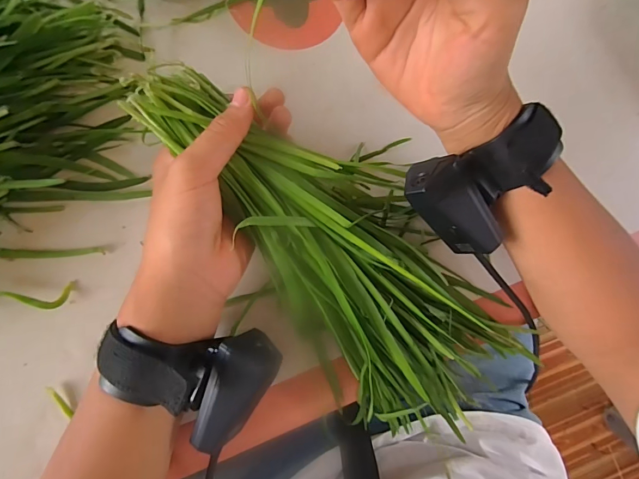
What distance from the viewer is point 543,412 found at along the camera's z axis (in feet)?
2.38

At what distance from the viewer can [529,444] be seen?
1.242ft

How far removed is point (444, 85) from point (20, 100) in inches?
10.52

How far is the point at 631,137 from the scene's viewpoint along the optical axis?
0.32m

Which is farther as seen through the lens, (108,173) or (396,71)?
(108,173)

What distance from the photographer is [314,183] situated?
0.788ft

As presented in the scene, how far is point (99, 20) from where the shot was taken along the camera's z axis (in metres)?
0.27

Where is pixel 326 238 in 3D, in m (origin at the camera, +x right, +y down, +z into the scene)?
(0.004, 0.000, 0.231)

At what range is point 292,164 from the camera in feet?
0.75

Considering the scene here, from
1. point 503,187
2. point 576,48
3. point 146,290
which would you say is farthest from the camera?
point 576,48

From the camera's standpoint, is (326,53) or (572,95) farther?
(572,95)

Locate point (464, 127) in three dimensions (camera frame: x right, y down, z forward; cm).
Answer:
(8.4, -6.5, 21.7)

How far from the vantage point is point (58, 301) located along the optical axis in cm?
24.9

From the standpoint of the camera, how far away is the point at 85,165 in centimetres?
26.3

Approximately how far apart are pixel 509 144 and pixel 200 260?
184 mm

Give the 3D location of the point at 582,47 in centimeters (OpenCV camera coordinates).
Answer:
(22.3, -16.3, 31.8)

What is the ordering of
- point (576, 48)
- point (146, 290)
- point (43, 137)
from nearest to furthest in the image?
point (146, 290) < point (43, 137) < point (576, 48)

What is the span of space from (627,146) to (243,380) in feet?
1.17

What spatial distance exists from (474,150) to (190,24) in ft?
0.73

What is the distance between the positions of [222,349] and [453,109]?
18.2cm

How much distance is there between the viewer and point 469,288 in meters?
0.28

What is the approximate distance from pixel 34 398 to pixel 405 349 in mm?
242

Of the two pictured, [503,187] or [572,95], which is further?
[572,95]
